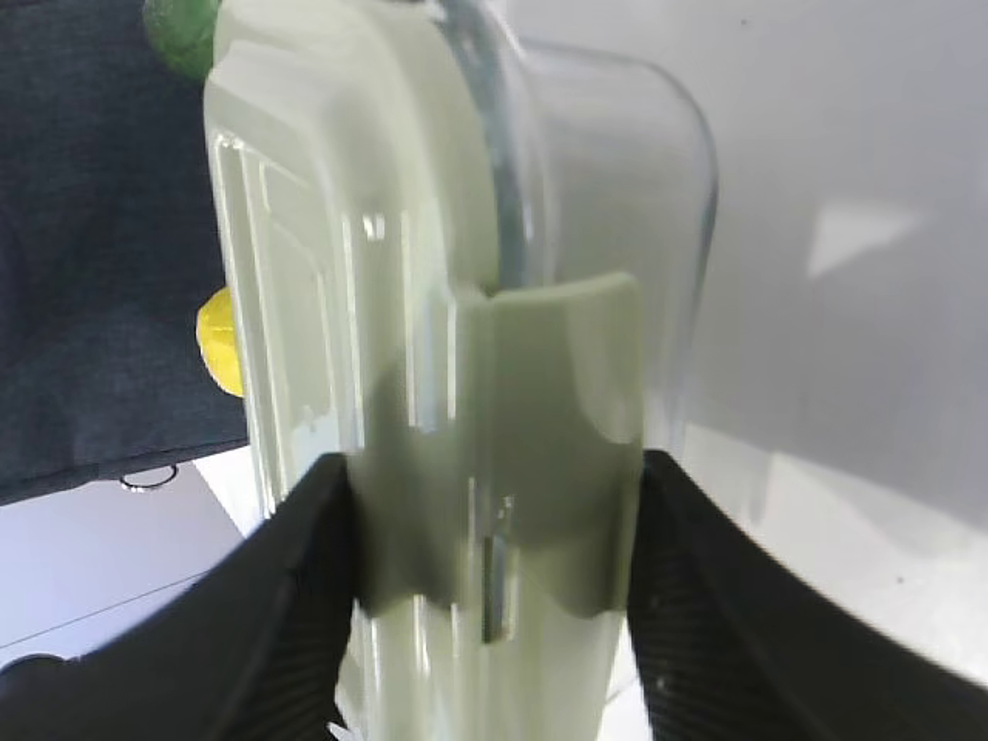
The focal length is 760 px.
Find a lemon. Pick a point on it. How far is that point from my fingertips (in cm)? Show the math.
Where the fingertips would meet: pixel (490, 501), depth ≈ 12.1 cm
Lemon: pixel (218, 341), depth ≈ 29.1 cm
Forward = object depth - fingertip depth = 29.1 - 12.1 = 17.0 cm
Right of the fingertips ≈ -10.6 cm
Down from the fingertips ≈ -2.6 cm
Straight-line distance = √(forward² + right² + down²) = √(17.0² + (-10.6)² + (-2.6)²) = 20.2 cm
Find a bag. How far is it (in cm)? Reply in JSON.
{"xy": [93, 232], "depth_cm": 34.5}
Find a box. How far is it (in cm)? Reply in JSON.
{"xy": [465, 309], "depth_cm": 8.7}
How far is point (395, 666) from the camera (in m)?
0.120
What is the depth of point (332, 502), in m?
0.099
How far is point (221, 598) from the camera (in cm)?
7.8
